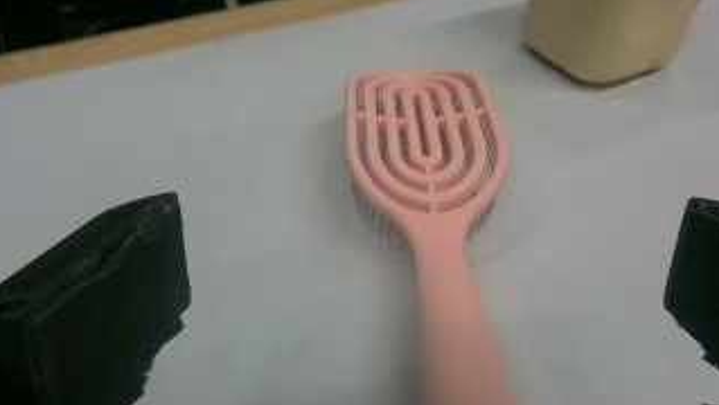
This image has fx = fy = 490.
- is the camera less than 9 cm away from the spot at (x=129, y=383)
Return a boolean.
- True
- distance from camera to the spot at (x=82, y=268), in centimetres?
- Approx. 6.6 cm.
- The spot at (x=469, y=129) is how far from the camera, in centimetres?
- Approx. 22.0 cm.
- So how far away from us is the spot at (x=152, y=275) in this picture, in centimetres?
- Approx. 7.7 cm.
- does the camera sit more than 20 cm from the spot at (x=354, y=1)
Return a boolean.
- True
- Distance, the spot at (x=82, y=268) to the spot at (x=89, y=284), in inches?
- Approx. 0.1 in.
